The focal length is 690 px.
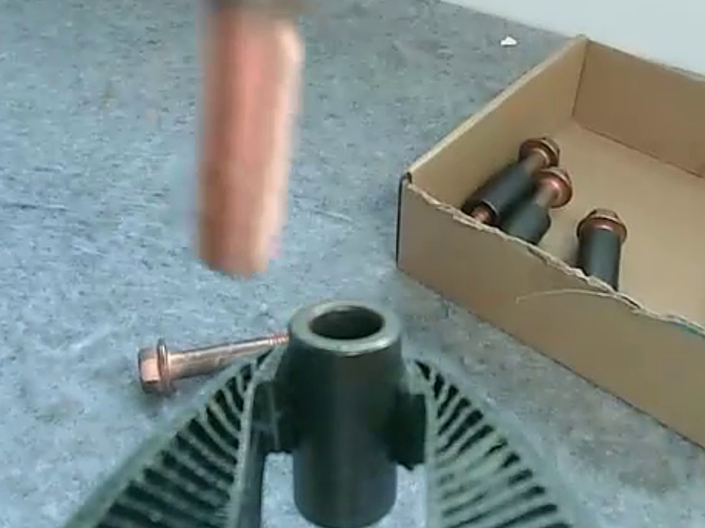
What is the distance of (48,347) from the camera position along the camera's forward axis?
270 millimetres

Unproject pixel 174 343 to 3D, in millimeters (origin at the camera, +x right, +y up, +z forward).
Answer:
(-69, -30, 273)

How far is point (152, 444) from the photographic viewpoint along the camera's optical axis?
0.097 meters

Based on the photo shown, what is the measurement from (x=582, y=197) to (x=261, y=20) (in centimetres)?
29.2

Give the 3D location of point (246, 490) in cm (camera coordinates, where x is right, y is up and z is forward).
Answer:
(-1.4, -3.0, 9.4)

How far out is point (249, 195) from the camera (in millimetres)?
82

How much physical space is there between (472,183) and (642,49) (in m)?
0.209

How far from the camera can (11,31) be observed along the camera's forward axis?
441mm

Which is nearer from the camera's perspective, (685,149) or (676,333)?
(676,333)

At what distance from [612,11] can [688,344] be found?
0.293 meters

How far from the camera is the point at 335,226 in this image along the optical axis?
32.2 centimetres

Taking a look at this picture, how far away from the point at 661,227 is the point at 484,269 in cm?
11.3

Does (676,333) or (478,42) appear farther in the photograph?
(478,42)

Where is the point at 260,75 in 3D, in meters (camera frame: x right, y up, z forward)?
(-0.010, 0.020, 0.074)

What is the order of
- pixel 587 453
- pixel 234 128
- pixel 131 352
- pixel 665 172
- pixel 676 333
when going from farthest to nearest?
pixel 665 172, pixel 131 352, pixel 587 453, pixel 676 333, pixel 234 128

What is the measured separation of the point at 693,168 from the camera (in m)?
0.348

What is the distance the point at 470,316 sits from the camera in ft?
0.934

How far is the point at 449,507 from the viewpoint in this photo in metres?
0.090

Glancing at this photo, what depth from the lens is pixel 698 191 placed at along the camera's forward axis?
1.117 ft

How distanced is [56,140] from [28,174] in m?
0.029

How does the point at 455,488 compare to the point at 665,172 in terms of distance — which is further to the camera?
the point at 665,172

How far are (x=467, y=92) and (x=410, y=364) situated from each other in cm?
31.4

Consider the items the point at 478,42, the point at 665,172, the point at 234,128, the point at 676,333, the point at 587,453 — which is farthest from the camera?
the point at 478,42
